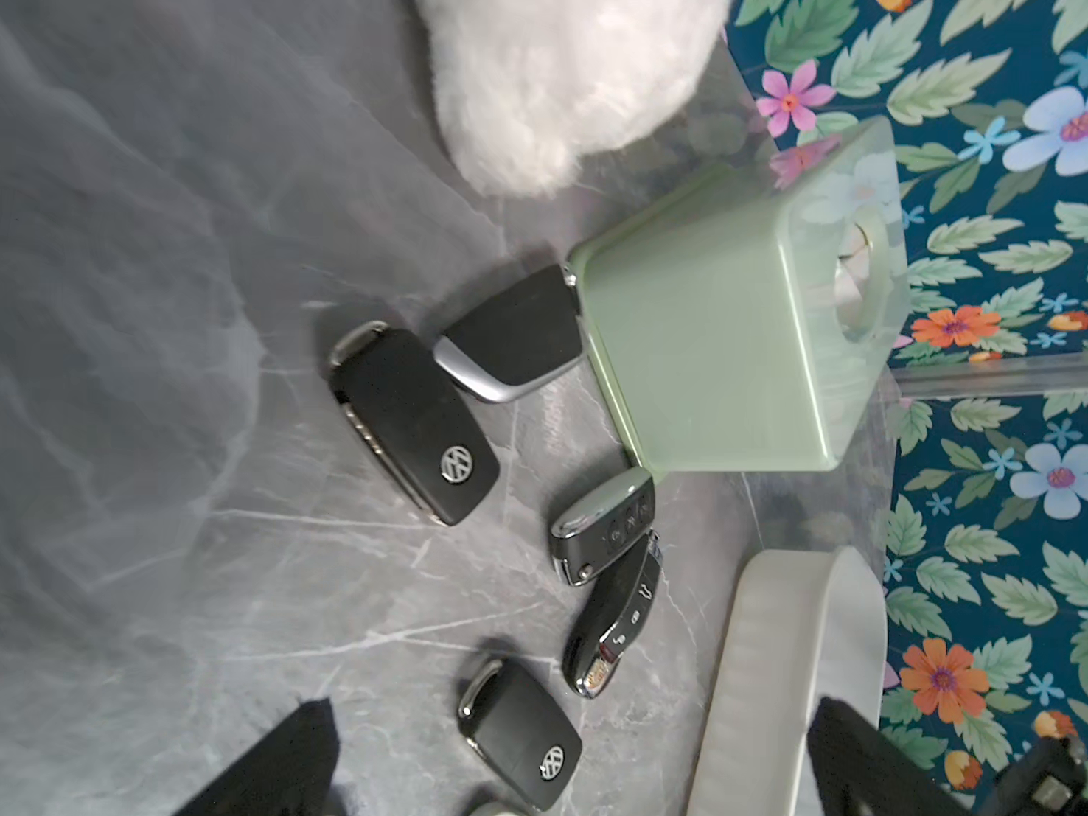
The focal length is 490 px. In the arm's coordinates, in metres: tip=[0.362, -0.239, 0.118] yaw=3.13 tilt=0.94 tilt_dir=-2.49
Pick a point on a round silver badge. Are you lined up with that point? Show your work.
Round silver badge: pixel (455, 465)
Going straight down, the gripper lands at: (358, 619)
Gap right in the picture ≈ 0.023 m
Gap up in the picture ≈ 0.047 m
Picture right, in the arm's axes = (cos(yaw), sin(yaw)) = (cos(3.13), sin(3.13)) = (-1.000, 0.012)
Picture up, in the arm's axes = (-sin(yaw), cos(yaw)) = (-0.012, -1.000)
Move = gap right × picture right + gap up × picture up = 0.023 × (-1.000, 0.012) + 0.047 × (-0.012, -1.000) = (-0.024, -0.047) m
Goal = tip + move = (0.362, -0.239) + (-0.024, -0.047) = (0.338, -0.286) m
Length of the move = √((-0.024)² + (-0.047)²) = 0.053 m
Lined up (within 0.02 m)? 0.053 ≥ 0.02, so no
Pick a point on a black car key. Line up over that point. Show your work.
Black car key: pixel (623, 594)
Going straight down, the gripper lands at: (358, 619)
Gap right in the picture ≈ 0.116 m
Gap up in the picture ≈ -0.010 m, ignoring height (the point only appears above the landing spot because of the viewpoint)
Picture right, in the arm's axes = (cos(yaw), sin(yaw)) = (cos(3.13), sin(3.13)) = (-1.000, 0.012)
Picture up, in the arm's axes = (-sin(yaw), cos(yaw)) = (-0.012, -1.000)
Move = gap right × picture right + gap up × picture up = 0.116 × (-1.000, 0.012) + (-0.010) × (-0.012, -1.000) = (-0.116, 0.011) m
Goal = tip + move = (0.362, -0.239) + (-0.116, 0.011) = (0.246, -0.228) m
Length of the move = √((-0.116)² + 0.011²) = 0.117 m
Lined up before moving (within 0.02 m)? 0.117 ≥ 0.02, so no
